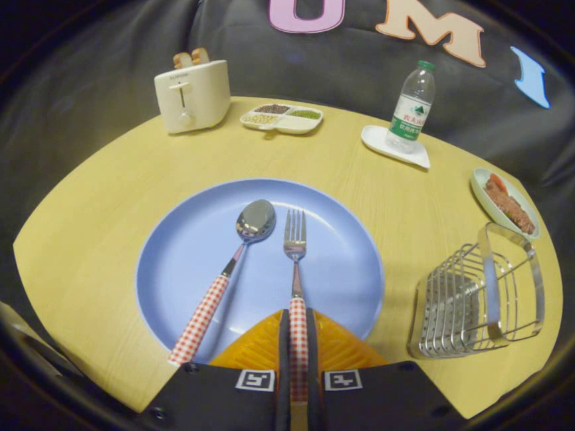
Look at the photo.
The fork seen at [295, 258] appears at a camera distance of 0.196 m.
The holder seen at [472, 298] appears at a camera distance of 0.153 m.
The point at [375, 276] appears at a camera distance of 0.164 m.
